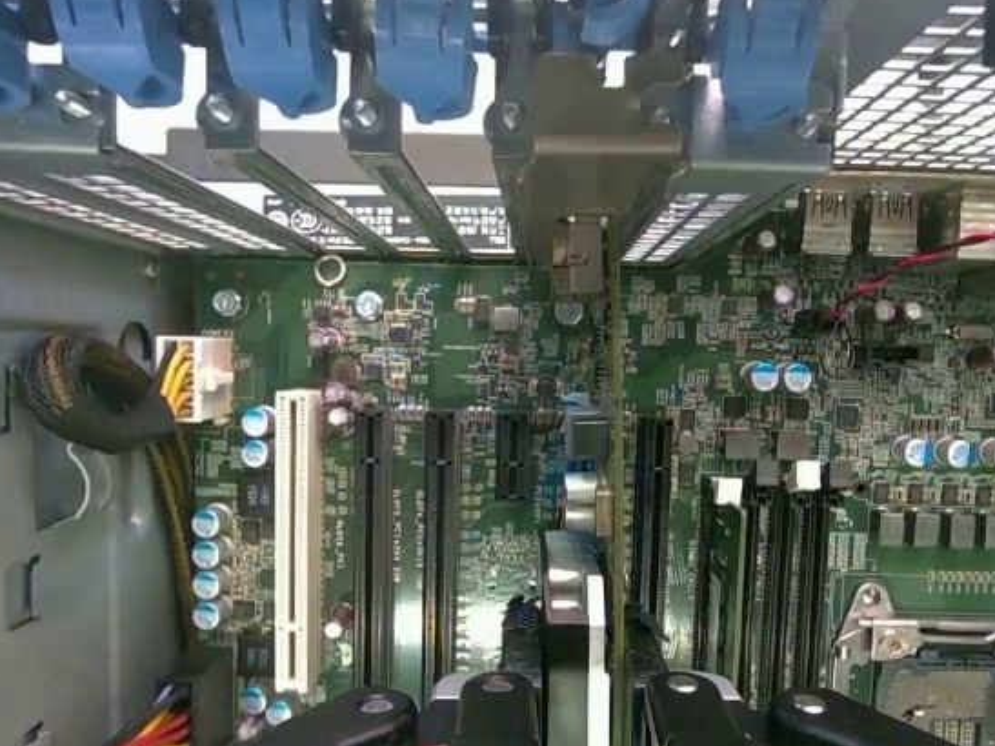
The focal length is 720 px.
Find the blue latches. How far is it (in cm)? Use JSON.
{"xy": [275, 35], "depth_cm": 8.4}
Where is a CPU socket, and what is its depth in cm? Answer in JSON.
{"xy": [957, 672], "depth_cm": 21.2}
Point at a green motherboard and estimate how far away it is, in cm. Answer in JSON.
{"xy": [413, 333], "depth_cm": 20.9}
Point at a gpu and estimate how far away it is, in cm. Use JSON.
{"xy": [573, 639], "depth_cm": 12.8}
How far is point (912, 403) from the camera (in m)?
0.209
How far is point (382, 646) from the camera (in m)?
0.212
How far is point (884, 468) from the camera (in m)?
0.210
